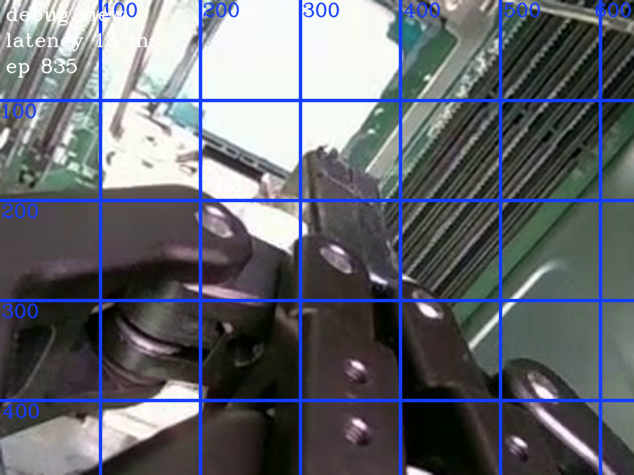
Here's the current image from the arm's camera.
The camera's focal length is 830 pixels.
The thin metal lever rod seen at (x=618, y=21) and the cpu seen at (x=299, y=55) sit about 77 millimeters from each other.
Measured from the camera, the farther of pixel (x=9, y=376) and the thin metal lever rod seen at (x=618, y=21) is the thin metal lever rod seen at (x=618, y=21).
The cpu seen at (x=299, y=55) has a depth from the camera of 201 millimeters.
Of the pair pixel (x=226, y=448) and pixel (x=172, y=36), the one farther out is pixel (x=172, y=36).
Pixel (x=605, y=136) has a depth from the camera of 227 millimeters.
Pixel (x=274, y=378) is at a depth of 98 millimeters.
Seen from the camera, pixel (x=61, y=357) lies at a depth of 104 millimeters.
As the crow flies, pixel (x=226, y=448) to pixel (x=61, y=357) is 33 millimeters.
